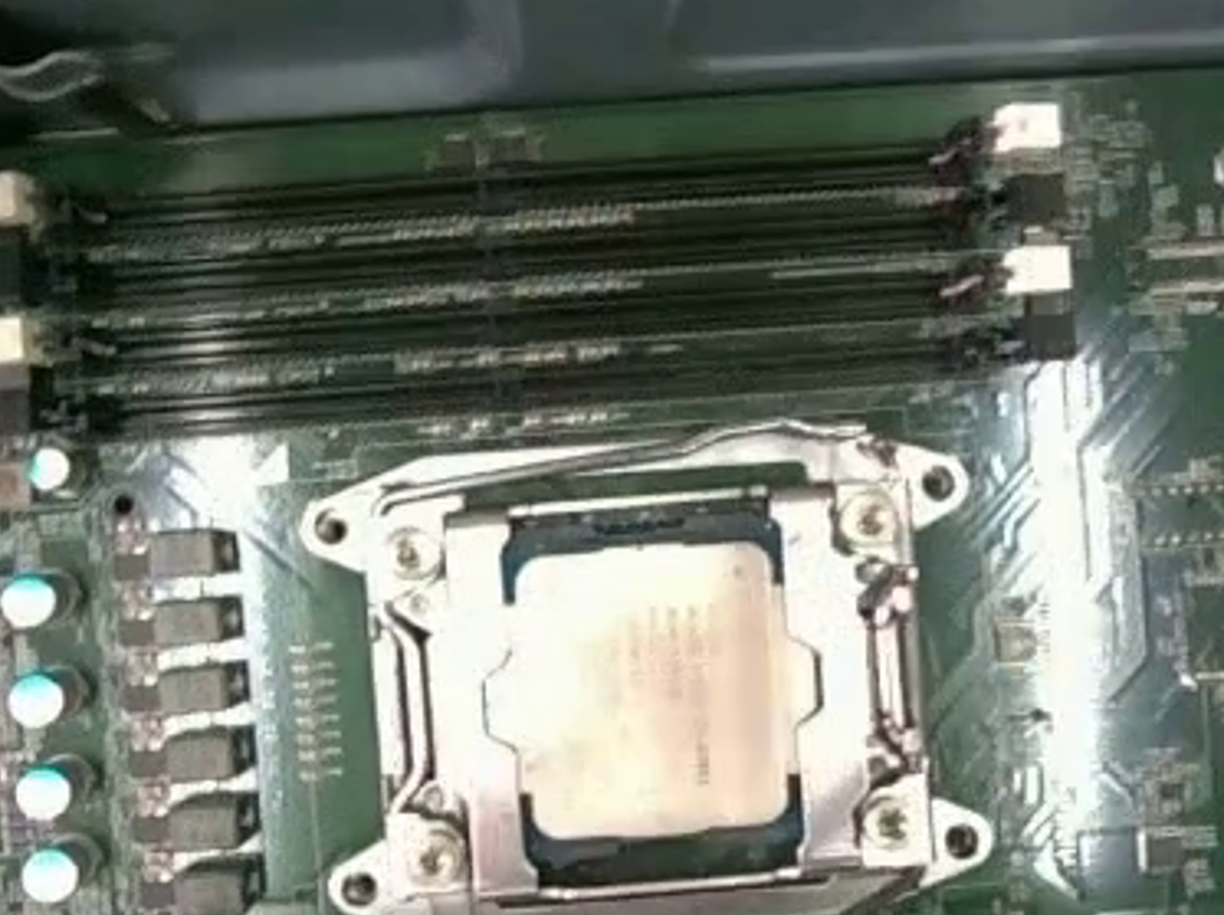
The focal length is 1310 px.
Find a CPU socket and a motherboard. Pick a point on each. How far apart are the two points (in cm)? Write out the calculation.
CPU socket: pixel (651, 723), depth: about 19.7 cm
Motherboard: pixel (244, 618), depth: about 20.3 cm
Difference in the image plane: about 6.5 cm
Depth difference = 20.3 - 19.7 = 0.6 cm
Total distance = sqrt(difference in the image plane^2 + depth difference^2) = sqrt(6.5^2 + 0.6^2) = 6.5 cm
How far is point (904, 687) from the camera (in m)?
0.20
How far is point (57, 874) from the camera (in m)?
0.20
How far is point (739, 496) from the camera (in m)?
0.20
